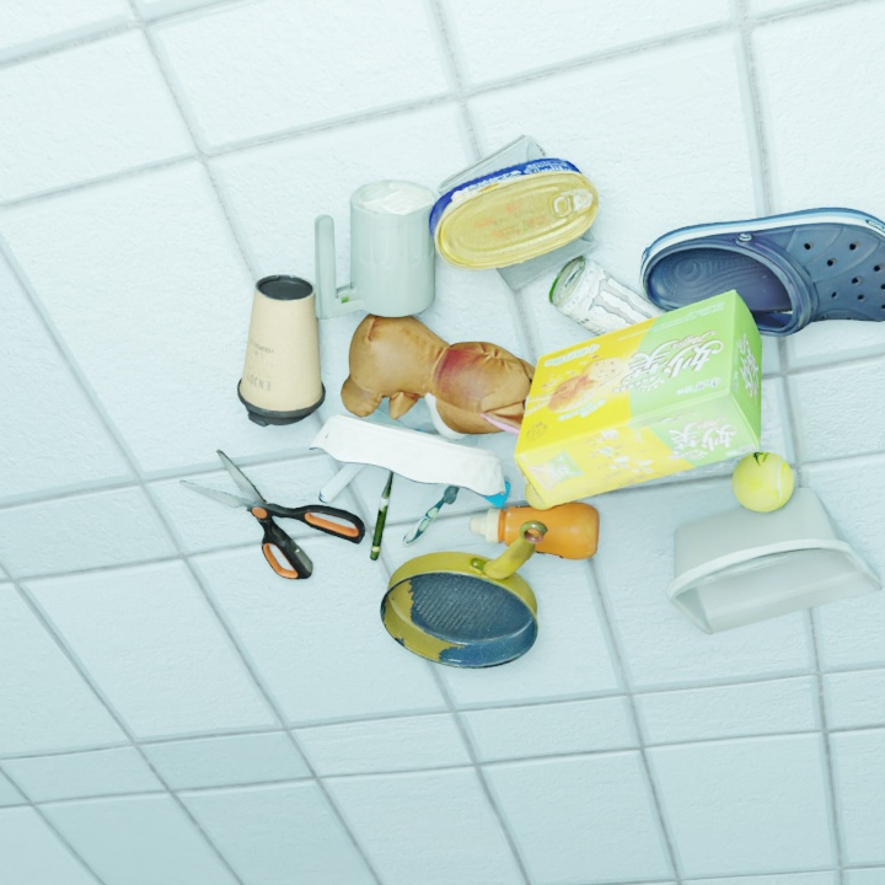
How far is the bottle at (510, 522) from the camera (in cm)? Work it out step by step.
Edges: (470, 527), (600, 527)
Actual size parallel to the image plane ≈ 15.0 cm
Size in the image = 600 − 470 = 130 px
Focal length ≈ 1130 px
Distance = focal length × actual size / size in the image = 1130 × 15.0 / 130 = 130.4 cm
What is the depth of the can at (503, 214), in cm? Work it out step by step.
Edges: (434, 243), (595, 188)
Actual size parallel to the image plane ≈ 15.1 cm
Size in the image = √((595 − 434)² + (243 − 188)²) = 170 px
Distance = focal length × actual size / size in the image = 1130 × 15.1 / 170 = 100.4 cm
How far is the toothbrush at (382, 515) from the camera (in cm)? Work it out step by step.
Edges: (390, 471), (373, 560)
Actual size parallel to the image plane ≈ 10.7 cm
Size in the image = √((390 − 373)² + (560 − 471)²) = 91 px
Distance = focal length × actual size / size in the image = 1130 × 10.7 / 91 = 132.9 cm
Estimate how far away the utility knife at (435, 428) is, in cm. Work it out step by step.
Edges: (367, 420), (506, 505)
Actual size parallel to the image plane ≈ 18.3 cm
Size in the image = √((506 − 367)² + (505 − 420)²) = 163 px
Distance = focal length × actual size / size in the image = 1130 × 18.3 / 163 = 126.9 cm
